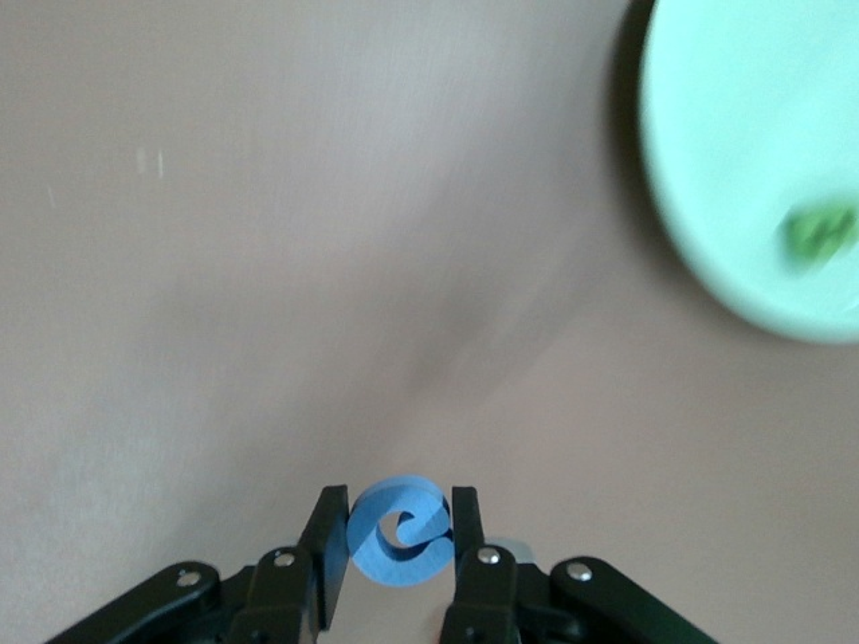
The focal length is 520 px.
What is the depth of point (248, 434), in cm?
21.7
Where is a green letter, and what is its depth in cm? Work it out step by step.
Pixel: (819, 231)
Opposite edges: (812, 204), (829, 259)
Size in pixels = sqrt((829 - 812)^2 + (259 - 204)^2) = 58 px
Actual size ≈ 2.5 cm
Distance = focal length * actual size / size in pixels = 520 * 2.5 / 58 = 22.4 cm
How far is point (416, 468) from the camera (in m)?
0.229
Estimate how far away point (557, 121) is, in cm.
20.9
